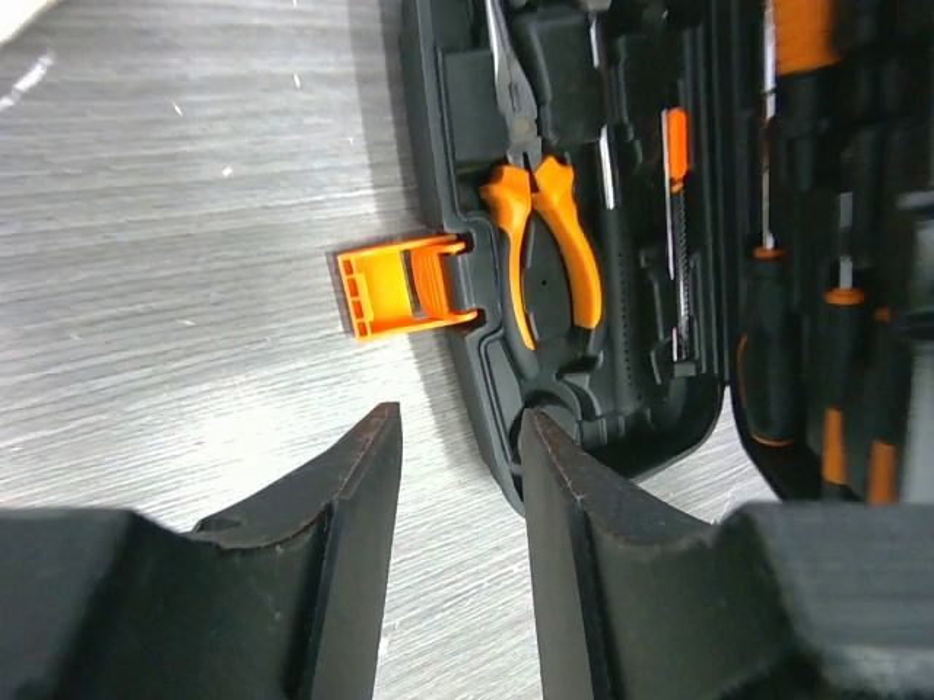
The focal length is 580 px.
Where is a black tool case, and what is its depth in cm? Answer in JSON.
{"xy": [676, 54], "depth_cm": 25.9}
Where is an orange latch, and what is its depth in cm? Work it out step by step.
Location: (374, 273)
Edges: (400, 242), (415, 330)
Span in the image = √((415 − 400)² + (330 − 242)²) = 89 px
Physical span ≈ 3.6 cm
Depth = focal length × physical span ÷ span in the image = 580 × 3.6 ÷ 89 = 23.5 cm
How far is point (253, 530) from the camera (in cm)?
7.0
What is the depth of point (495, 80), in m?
0.22
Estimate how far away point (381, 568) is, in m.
0.12
